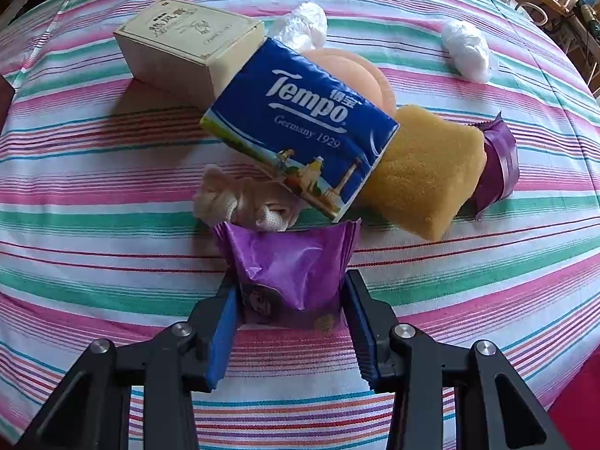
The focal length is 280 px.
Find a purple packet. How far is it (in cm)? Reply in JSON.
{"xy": [290, 273], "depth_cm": 10.1}
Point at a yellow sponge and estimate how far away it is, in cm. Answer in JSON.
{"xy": [430, 167], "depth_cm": 12.9}
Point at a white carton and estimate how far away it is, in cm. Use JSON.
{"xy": [188, 48], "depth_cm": 13.5}
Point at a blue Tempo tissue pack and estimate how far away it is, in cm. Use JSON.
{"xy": [313, 132], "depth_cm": 11.1}
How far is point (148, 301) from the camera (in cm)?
13.1
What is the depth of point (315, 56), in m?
0.158
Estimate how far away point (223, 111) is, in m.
0.114
